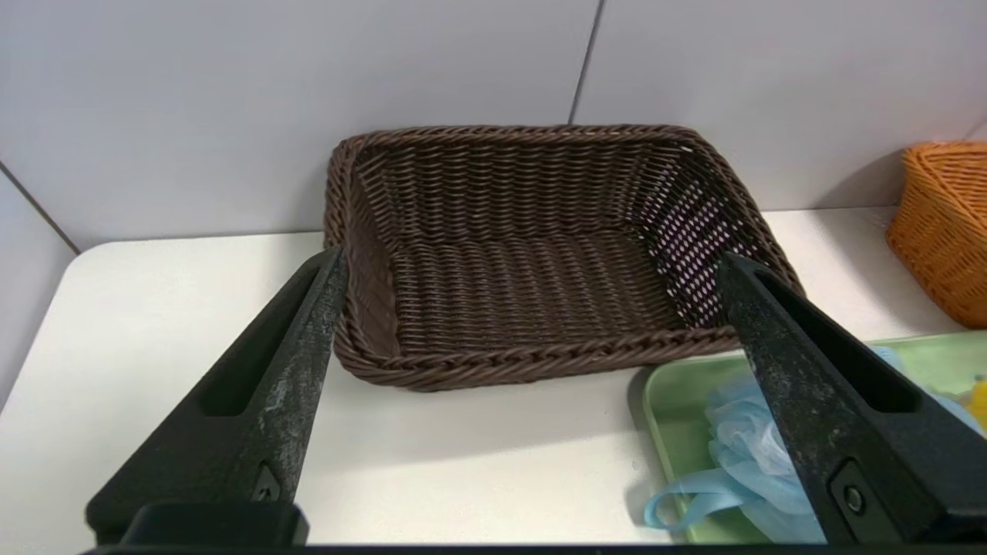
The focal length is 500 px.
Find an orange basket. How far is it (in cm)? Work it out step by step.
Location: (937, 232)
Edges: (936, 143), (936, 302)
Size in the image = 302 - 143 = 159 px
True size ≈ 14.9 cm
Depth = focal length · true size / size in the image = 500 · 14.9 / 159 = 46.9 cm
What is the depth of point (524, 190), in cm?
40.8
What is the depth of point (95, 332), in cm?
35.8
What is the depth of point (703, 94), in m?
0.384
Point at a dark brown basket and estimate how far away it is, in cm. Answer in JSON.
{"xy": [533, 237], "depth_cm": 44.1}
